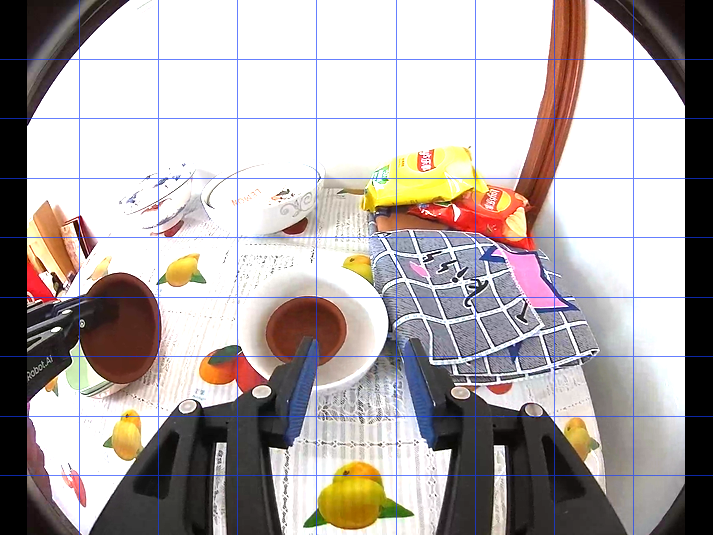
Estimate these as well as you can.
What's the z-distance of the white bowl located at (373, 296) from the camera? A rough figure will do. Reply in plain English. Somewhere near 22 centimetres.
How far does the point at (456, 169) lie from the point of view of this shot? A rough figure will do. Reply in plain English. Roughly 31 centimetres.
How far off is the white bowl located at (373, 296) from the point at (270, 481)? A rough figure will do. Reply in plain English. It's about 18 centimetres.
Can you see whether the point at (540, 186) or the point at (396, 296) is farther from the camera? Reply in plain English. Looks like the point at (540, 186).
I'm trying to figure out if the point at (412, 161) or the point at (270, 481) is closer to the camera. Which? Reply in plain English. The point at (270, 481).
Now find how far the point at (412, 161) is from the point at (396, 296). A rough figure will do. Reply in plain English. About 24 centimetres, straight-line.
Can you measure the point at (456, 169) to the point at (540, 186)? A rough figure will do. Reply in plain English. They're about 29 centimetres apart.
